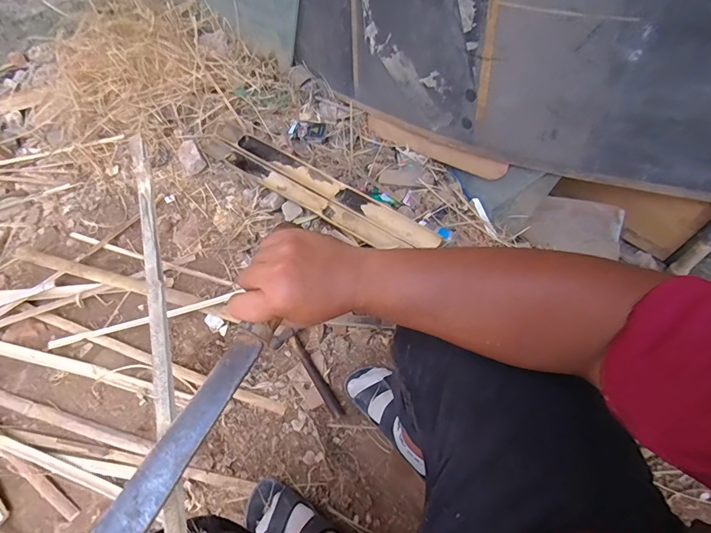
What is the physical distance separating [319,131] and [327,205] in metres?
0.273

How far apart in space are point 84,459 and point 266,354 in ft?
1.294

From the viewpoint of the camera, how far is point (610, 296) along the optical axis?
29.2 centimetres

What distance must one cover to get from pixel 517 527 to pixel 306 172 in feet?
2.969

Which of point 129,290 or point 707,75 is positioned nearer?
point 707,75

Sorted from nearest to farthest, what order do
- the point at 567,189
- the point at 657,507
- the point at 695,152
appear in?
the point at 657,507, the point at 695,152, the point at 567,189

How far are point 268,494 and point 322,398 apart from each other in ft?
0.620

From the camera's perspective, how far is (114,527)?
0.934 feet

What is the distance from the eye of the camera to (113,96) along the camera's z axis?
4.044 ft

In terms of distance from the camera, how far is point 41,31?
4.833ft

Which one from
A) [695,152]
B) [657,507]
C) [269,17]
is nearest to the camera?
[657,507]

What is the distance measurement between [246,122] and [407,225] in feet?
2.085

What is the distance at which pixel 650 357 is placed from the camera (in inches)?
10.44

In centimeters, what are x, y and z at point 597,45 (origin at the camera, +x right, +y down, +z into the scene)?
(39.0, -35.7, 64.9)

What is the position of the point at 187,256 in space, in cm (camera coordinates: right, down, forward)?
(-43.2, -2.5, 101.6)

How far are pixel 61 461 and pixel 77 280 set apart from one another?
41.8 centimetres

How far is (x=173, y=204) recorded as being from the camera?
1.126 metres

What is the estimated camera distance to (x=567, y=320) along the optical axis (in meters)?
0.300

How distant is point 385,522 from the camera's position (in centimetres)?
69.8

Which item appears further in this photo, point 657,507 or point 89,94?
point 89,94

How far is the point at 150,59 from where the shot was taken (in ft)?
4.153

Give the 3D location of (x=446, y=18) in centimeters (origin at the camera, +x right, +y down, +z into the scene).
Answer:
(18.1, -49.5, 79.6)

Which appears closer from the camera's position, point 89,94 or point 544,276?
point 544,276
